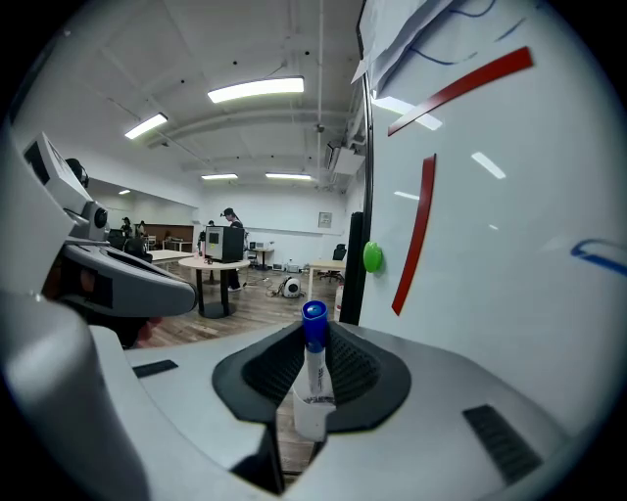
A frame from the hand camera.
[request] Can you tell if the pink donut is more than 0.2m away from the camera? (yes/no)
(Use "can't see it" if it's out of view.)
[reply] can't see it
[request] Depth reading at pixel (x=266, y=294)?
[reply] 2.84m
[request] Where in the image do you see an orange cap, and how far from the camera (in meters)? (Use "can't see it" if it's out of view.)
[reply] can't see it
